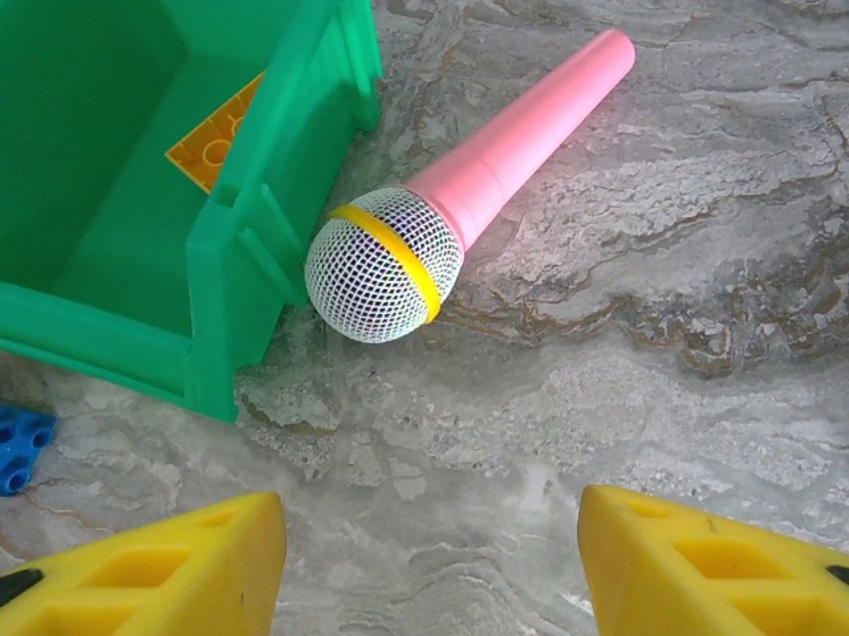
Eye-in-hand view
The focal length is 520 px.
If the blue brick seen at <24, 429> were shoved to the right across the picture, would it head toward the edge or the middle?
Answer: the middle
Taking error as where the robot ended minus where it should be, in image x increasing rightward: if it should be at the blue brick seen at <24, 429> but ended at the pink toy microphone, is the error positive or negative?
Answer: positive
If the photo is rotated 90 degrees clockwise, which ends up farther left: the pink toy microphone or the blue brick seen at <24, 429>?
Answer: the blue brick
